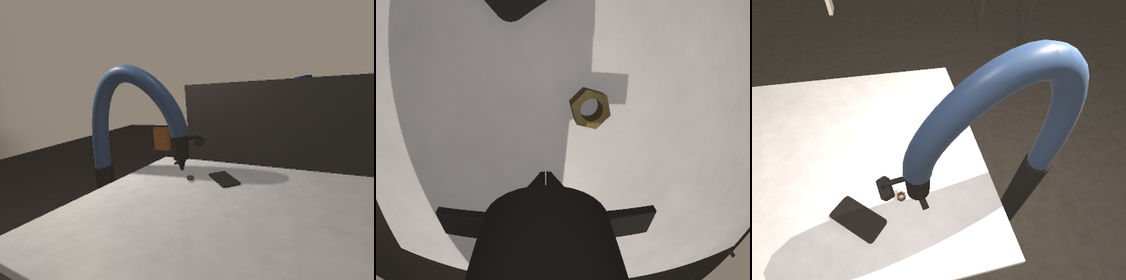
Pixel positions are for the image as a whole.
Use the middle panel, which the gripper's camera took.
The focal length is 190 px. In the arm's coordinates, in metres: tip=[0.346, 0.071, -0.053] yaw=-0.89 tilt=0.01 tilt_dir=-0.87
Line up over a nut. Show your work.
Nut: pixel (597, 115)
Going straight down, the gripper lands at: (545, 159)
Offset right in the image ≈ 0.038 m
Offset up in the image ≈ 0.041 m
Image right, in the arm's axes = (cos(yaw), sin(yaw)) = (cos(-0.89), sin(-0.89)) = (0.629, -0.777)
Image up, in the arm's axes = (-sin(yaw), cos(yaw)) = (0.777, 0.629)
Move = offset right * image right + offset up * image up = 0.038 * (0.629, -0.777) + 0.041 * (0.777, 0.629) = (0.056, -0.004) m
Target = tip + move = (0.346, 0.071) + (0.056, -0.004) = (0.402, 0.067) m
Distance to move = sqrt(0.056^2 + (-0.004)^2) = 0.056 m
Lined up already (within 0.02 m)? 0.056 >= 0.02, so no
